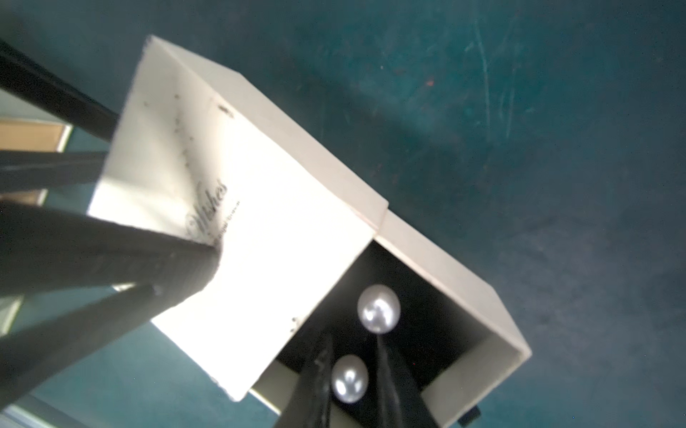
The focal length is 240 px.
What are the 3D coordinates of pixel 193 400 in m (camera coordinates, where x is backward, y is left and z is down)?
(-0.144, 0.090, 0.106)

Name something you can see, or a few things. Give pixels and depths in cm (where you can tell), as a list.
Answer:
- drawer [464, 296]
- box [237, 208]: 7.3 cm

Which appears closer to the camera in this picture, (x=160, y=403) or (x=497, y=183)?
(x=497, y=183)

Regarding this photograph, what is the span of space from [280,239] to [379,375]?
50mm

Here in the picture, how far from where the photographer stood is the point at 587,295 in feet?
0.286

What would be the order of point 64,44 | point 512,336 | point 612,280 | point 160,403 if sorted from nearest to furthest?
point 512,336 < point 612,280 < point 64,44 < point 160,403

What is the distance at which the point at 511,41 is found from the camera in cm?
7.8

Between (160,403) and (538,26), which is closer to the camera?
(538,26)

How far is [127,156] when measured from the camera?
0.251 ft

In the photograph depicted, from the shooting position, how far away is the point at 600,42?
7.3 centimetres

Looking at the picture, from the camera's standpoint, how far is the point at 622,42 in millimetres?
72

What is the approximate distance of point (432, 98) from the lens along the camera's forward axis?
8.6cm

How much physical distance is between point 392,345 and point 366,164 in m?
0.063

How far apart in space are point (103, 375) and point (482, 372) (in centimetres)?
22.5

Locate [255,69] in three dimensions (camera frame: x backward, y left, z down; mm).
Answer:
(-96, 36, -53)

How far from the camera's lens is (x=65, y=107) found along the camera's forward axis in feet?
0.278

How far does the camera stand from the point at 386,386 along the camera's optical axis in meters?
0.069

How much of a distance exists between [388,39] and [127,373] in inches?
8.93
